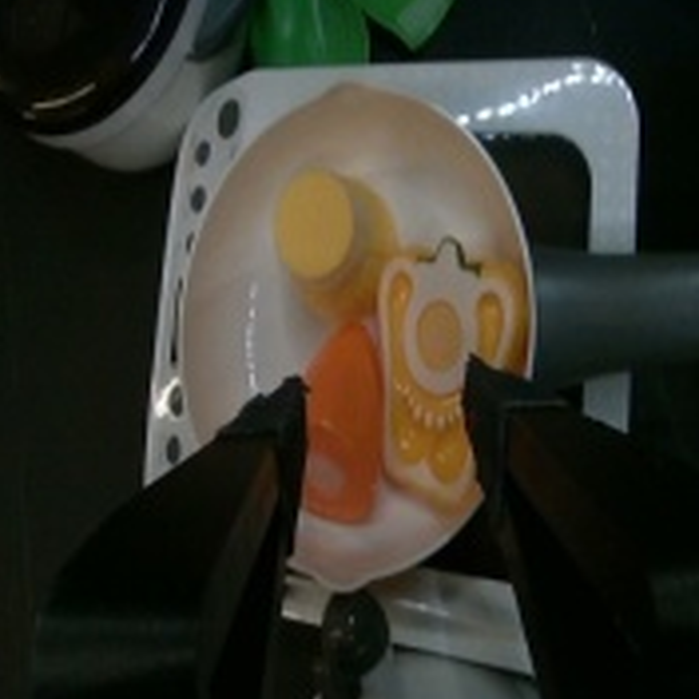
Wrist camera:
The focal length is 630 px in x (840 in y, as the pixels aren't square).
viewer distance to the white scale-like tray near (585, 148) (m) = 0.203
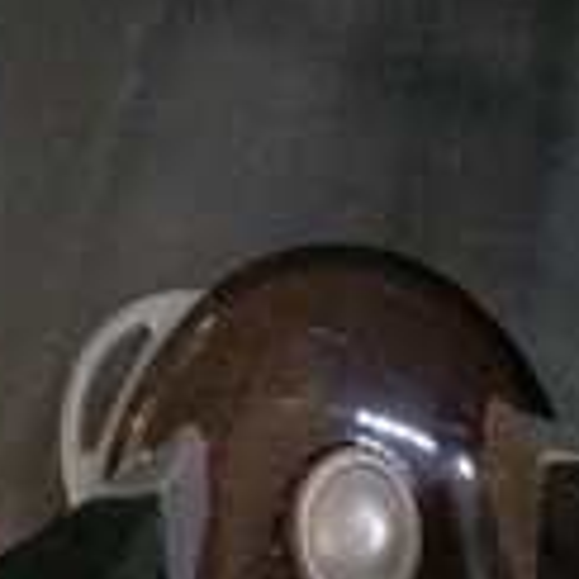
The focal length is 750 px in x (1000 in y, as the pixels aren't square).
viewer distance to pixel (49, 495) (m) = 0.227
